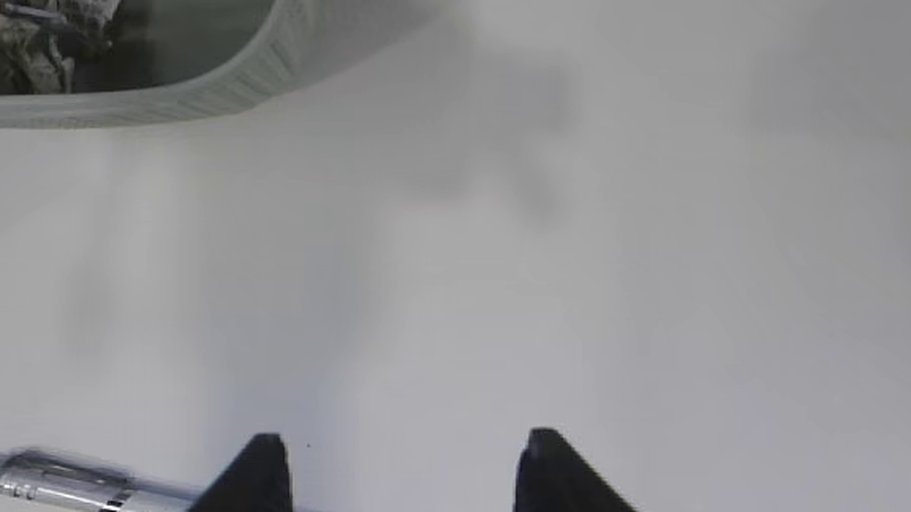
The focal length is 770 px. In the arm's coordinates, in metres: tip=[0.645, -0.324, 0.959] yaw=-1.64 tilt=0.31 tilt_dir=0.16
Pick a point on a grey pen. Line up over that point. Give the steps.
Grey pen: pixel (45, 478)
Where the gripper would land: (424, 302)
Offset right in the picture ~ -0.138 m
Offset up in the picture ~ -0.064 m
Picture right, in the arm's axes = (cos(yaw), sin(yaw)) = (cos(-1.64), sin(-1.64)) = (-0.069, -0.998)
Picture up, in the arm's axes = (-sin(yaw), cos(yaw)) = (0.998, -0.069)
Move = offset right * picture right + offset up * picture up = -0.138 * (-0.069, -0.998) + (-0.064) * (0.998, -0.069) = (-0.054, 0.142) m
Goal = tip + move = (0.645, -0.324) + (-0.054, 0.142) = (0.591, -0.182) m
Distance to move = sqrt((-0.054)**2 + 0.142**2) = 0.152 m
Lined up before the move (within 0.02 m)? 0.152 >= 0.02, so no
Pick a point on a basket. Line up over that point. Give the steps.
Basket: pixel (255, 67)
Where the gripper would land: (424, 302)
Offset right in the picture ~ -0.042 m
Offset up in the picture ~ 0.072 m
Picture right, in the arm's axes = (cos(yaw), sin(yaw)) = (cos(-1.64), sin(-1.64)) = (-0.069, -0.998)
Picture up, in the arm's axes = (-sin(yaw), cos(yaw)) = (0.998, -0.069)
Move = offset right * picture right + offset up * picture up = -0.042 * (-0.069, -0.998) + 0.072 * (0.998, -0.069) = (0.075, 0.037) m
Goal = tip + move = (0.645, -0.324) + (0.075, 0.037) = (0.720, -0.287) m
Distance to move = sqrt(0.075**2 + 0.037**2) = 0.084 m
Lined up before the move (within 0.02 m)? 0.084 >= 0.02, so no
